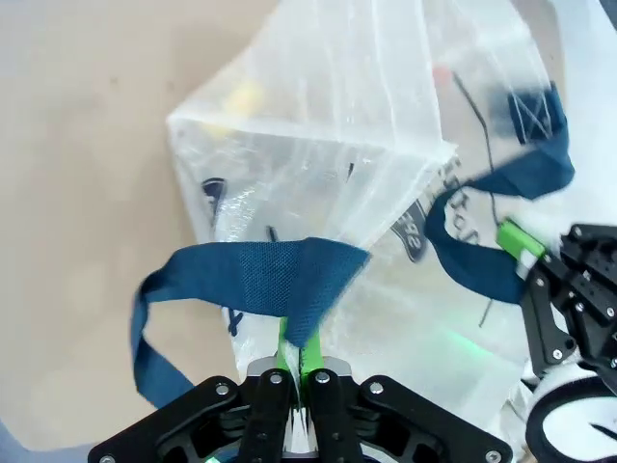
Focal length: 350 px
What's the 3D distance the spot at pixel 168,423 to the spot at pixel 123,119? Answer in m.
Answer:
0.32 m
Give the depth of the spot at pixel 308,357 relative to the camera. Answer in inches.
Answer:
5 in
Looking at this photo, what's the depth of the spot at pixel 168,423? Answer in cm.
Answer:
8 cm
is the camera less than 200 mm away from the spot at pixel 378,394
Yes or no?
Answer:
yes
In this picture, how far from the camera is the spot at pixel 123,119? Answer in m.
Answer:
0.31 m
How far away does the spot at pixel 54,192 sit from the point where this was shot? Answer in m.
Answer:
0.29 m
